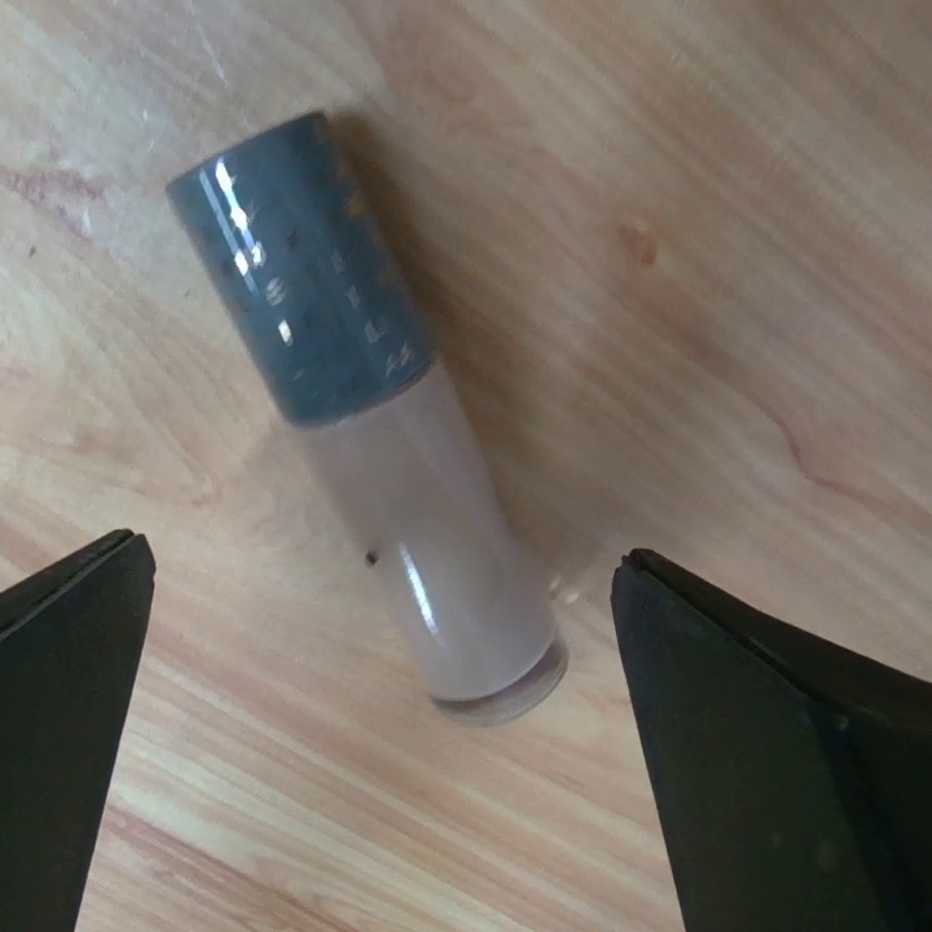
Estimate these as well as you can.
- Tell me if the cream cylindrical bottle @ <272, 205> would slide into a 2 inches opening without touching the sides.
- yes
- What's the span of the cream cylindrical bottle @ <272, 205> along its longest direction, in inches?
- The true length of the cream cylindrical bottle @ <272, 205>, not its pixel size, is 4.6 inches.
